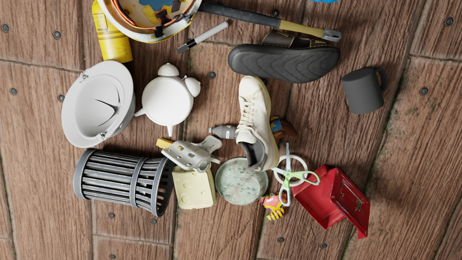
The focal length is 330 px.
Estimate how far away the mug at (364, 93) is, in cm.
80.3
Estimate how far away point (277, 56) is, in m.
0.75
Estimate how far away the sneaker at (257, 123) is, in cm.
81.0
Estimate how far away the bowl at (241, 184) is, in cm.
94.1
